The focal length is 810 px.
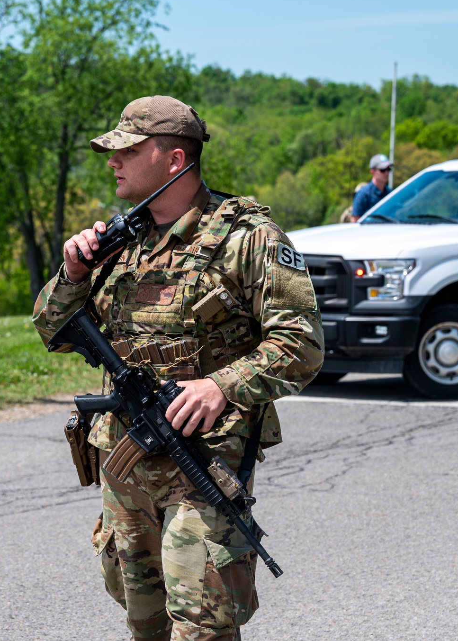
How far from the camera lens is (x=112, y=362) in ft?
7.82

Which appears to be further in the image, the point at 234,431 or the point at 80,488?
the point at 80,488

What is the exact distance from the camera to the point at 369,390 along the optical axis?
8131 mm

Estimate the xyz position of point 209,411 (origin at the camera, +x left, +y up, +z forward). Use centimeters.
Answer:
(5, -26, 228)

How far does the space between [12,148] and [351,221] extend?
20381mm

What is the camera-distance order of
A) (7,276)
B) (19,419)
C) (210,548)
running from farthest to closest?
(7,276)
(19,419)
(210,548)

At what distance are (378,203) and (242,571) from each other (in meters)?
6.82

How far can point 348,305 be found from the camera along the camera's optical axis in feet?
23.9

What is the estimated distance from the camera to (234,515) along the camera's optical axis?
90.4 inches

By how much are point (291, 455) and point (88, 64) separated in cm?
2596

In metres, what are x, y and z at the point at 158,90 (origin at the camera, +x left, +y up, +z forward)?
(2.53, 8.31, 29.20)

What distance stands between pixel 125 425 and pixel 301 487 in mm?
2902

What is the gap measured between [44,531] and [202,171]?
37.4 meters

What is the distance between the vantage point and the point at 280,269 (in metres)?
2.38

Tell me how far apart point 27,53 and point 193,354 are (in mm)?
28637

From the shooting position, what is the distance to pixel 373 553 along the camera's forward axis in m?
4.08

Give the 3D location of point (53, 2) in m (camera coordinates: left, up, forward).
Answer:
(6.15, 11.13, 28.24)

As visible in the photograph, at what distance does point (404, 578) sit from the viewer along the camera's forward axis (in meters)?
3.77

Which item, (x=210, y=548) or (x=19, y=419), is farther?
(x=19, y=419)

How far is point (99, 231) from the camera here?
2414mm

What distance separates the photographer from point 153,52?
29.4 meters

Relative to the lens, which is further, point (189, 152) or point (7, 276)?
point (7, 276)

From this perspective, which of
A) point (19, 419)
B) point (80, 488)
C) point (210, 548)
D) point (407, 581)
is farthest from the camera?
point (19, 419)
